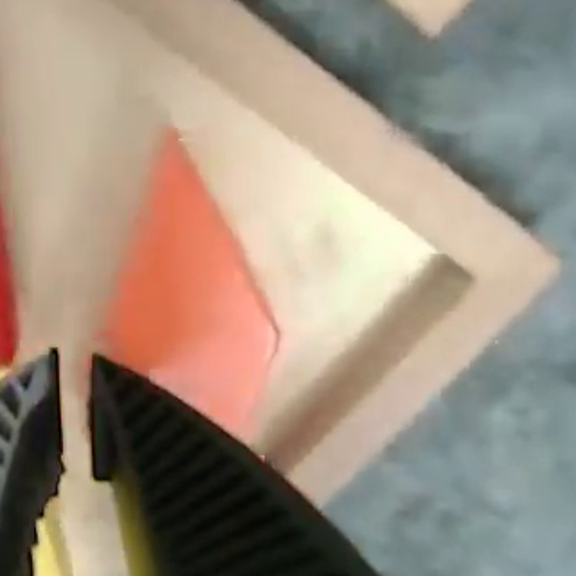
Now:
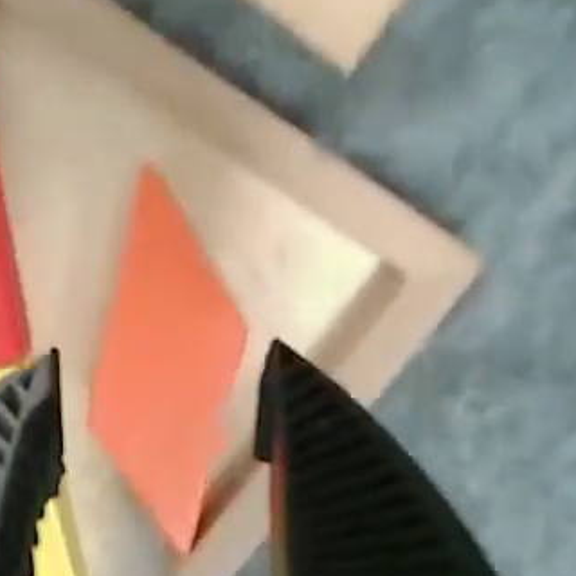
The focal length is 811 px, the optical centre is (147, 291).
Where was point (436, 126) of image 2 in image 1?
[522, 103]
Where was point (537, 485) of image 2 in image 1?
[569, 492]
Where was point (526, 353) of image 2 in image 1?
out of view
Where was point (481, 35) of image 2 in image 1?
out of view
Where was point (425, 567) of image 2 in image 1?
on the gripper
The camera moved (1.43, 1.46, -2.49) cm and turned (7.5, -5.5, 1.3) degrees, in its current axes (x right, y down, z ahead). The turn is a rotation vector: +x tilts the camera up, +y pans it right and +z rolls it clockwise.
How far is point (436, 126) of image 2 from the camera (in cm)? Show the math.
Match in image 1: (522, 103)
Lens distortion: small
Without the rotation = (522, 103) rotated by (-7.5, 5.5, -1.3) degrees = (608, 196)
Shift in x = 608 - 436 = 172 px
Pixels from centre = 608 - 147 = 461 px
Depth = (focal length · move right - pixels from centre · move ahead) / shift = (811 · 1.43 - 461 · (-2.49)) / 172 = (1159.73 - (-1147.89)) / 172 = 2307.62 / 172 = 13.4 cm
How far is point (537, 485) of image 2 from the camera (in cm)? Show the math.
Match in image 1: (569, 492)
Lens distortion: small
Without the rotation = (569, 492) rotated by (-7.5, 5.5, -1.3) degrees = (701, 613)
Shift in x = 701 - 537 = 164 px
Pixels from centre = 701 - 147 = 554 px
Depth = (focal length · move right - pixels from centre · move ahead) / shift = (811 · 1.43 - 554 · (-2.49)) / 164 = (1159.73 - (-1379.46)) / 164 = 2539.19 / 164 = 15.5 cm
